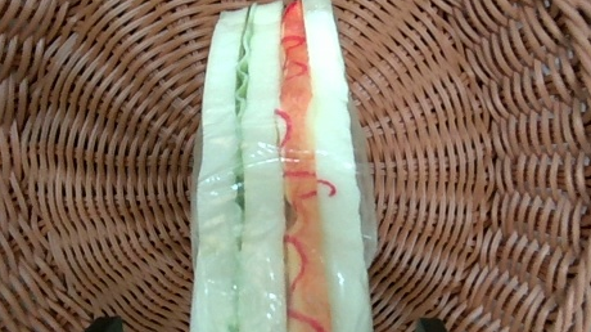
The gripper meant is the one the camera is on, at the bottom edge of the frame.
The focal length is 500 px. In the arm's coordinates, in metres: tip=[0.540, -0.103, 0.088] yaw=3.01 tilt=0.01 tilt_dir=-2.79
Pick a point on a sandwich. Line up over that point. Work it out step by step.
Sandwich: pixel (283, 238)
Going straight down, the gripper lands at: (273, 326)
Gap right in the image ≈ 0.005 m
Gap up in the image ≈ 0.036 m
Image right, in the arm's axes = (cos(yaw), sin(yaw)) = (cos(3.01), sin(3.01)) = (-0.991, 0.131)
Image up, in the arm's axes = (-sin(yaw), cos(yaw)) = (-0.131, -0.991)
Move = gap right × image right + gap up × image up = 0.005 × (-0.991, 0.131) + 0.036 × (-0.131, -0.991) = (-0.010, -0.035) m
Target = tip + move = (0.540, -0.103) + (-0.010, -0.035) = (0.530, -0.138) m
Length of the move = √((-0.010)² + (-0.035)²) = 0.036 m
Lined up to begin with (within 0.02 m)? 0.036 ≥ 0.02, so no
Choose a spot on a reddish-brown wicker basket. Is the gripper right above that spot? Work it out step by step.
Reddish-brown wicker basket: pixel (52, 97)
Going straight down, the gripper lands at: (273, 326)
Gap right in the image ≈ -0.102 m
Gap up in the image ≈ 0.073 m
Image right, in the arm's axes = (cos(yaw), sin(yaw)) = (cos(3.01), sin(3.01)) = (-0.991, 0.131)
Image up, in the arm's axes = (-sin(yaw), cos(yaw)) = (-0.131, -0.991)
Move = gap right × image right + gap up × image up = -0.102 × (-0.991, 0.131) + 0.073 × (-0.131, -0.991) = (0.092, -0.086) m
Target = tip + move = (0.540, -0.103) + (0.092, -0.086) = (0.632, -0.189) m
Length of the move = √(0.092² + (-0.086)²) = 0.126 m
Lined up (within 0.02 m)? 0.126 ≥ 0.02, so no
